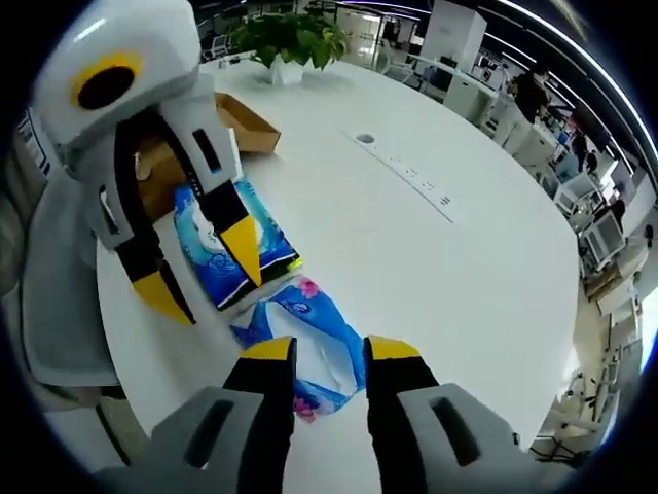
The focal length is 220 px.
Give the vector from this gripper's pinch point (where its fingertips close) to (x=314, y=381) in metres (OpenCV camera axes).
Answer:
(-0.024, 0.052, 0.016)

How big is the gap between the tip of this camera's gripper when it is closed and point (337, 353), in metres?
0.046

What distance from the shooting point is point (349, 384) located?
148mm

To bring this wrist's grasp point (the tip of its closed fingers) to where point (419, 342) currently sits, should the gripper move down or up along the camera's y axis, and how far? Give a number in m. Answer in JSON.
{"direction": "down", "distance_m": 0.062}

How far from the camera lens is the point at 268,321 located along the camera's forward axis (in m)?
0.168

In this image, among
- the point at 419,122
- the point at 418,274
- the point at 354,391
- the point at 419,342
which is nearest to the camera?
the point at 354,391

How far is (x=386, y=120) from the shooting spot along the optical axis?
49.1 cm

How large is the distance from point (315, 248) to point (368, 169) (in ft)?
0.621

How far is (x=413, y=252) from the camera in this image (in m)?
0.286

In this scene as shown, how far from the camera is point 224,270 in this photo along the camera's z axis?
200 millimetres

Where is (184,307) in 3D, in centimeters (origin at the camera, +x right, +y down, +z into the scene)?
(-8.8, 3.9, 10.5)

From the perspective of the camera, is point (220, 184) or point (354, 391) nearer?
point (220, 184)

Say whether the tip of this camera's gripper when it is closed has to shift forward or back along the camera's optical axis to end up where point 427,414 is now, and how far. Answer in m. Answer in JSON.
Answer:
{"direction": "back", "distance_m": 0.081}

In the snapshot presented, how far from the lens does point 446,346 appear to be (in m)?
0.221

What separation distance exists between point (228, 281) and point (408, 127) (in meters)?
0.552

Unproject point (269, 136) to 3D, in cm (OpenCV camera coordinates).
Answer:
(-9.9, -17.5, 31.5)

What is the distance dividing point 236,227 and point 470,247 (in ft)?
1.117

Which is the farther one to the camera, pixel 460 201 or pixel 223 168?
pixel 460 201

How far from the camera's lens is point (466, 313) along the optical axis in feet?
0.803

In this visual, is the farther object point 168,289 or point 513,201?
point 513,201

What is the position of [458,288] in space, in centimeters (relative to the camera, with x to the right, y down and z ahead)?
(18.0, 6.4, 26.3)

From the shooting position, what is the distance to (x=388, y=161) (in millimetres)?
390

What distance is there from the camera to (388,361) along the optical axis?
8.4cm

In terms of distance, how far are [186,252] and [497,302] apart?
0.433 metres

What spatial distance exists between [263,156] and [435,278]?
0.349 metres

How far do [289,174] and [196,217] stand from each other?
6.69 inches

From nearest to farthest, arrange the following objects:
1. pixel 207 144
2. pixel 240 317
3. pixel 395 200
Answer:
pixel 207 144
pixel 240 317
pixel 395 200
